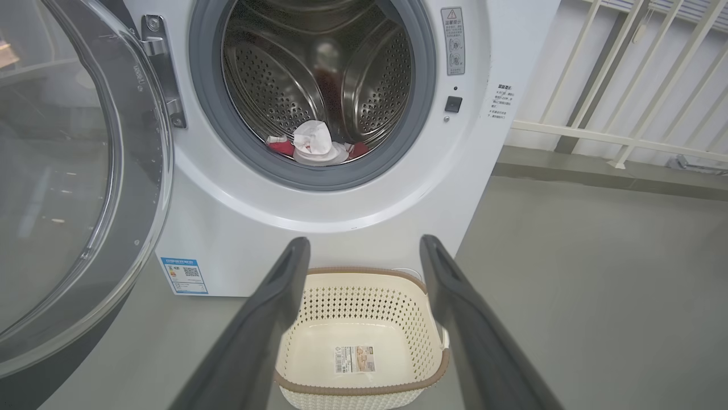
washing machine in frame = Yes
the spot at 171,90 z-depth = 0.374 meters
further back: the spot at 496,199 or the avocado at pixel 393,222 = Avocado not visible
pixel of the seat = No seat visible
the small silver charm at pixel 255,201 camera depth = Small silver charm not visible
